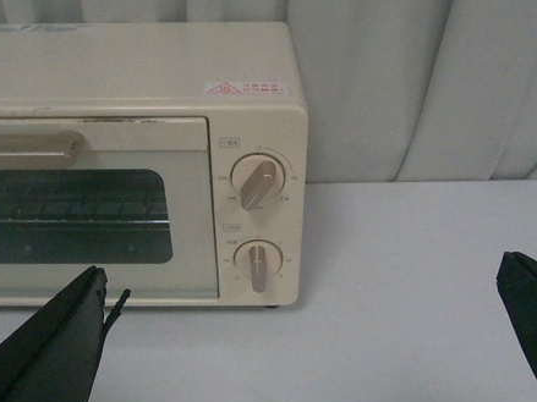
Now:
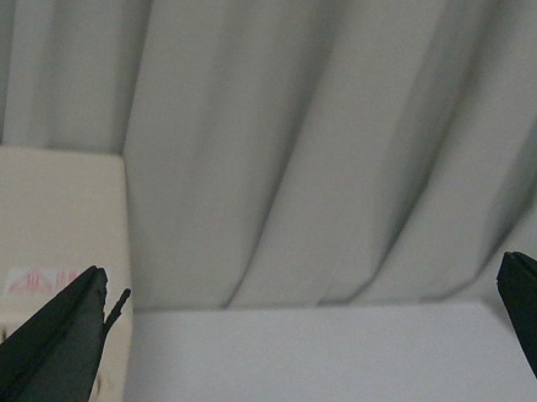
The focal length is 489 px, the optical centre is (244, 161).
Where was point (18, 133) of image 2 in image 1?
[198, 9]
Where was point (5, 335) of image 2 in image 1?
[208, 120]
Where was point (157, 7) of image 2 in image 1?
out of view
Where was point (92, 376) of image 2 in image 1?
on the gripper
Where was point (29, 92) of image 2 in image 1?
out of view
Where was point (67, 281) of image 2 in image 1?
[252, 87]
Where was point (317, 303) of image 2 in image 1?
[491, 174]
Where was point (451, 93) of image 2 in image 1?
out of view
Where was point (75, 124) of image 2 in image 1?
out of view
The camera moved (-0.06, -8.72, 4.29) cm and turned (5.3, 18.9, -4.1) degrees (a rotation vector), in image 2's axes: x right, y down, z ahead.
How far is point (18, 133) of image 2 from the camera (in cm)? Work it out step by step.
In image 1: (198, 9)
Lens distortion: small
With the camera's turn undone = (198, 9) rotated by (-5.3, -18.9, 4.1) degrees = (38, 38)
Parallax in y = 38 - 133 = -95 px
Pixels from centre = 38 - 161 = -123 px
Depth = (focal length * move down - pixels from centre * move ahead) / parallax = (489 * (-8.72) - (-123) * 4.29) / (-95) = (-4264.08 - (-527.67)) / (-95) = -3736.41 / (-95) = 39.3 cm
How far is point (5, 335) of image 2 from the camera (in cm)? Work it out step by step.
In image 1: (208, 120)
Lens distortion: small
With the camera's turn undone = (208, 120) rotated by (-5.3, -18.9, 4.1) degrees = (38, 155)
Parallax in y = 155 - 335 = -180 px
Pixels from centre = 155 - 161 = -6 px
Depth = (focal length * move down - pixels from centre * move ahead) / parallax = (489 * (-8.72) - (-6) * 4.29) / (-180) = (-4264.08 - (-25.74)) / (-180) = -4238.34 / (-180) = 23.5 cm
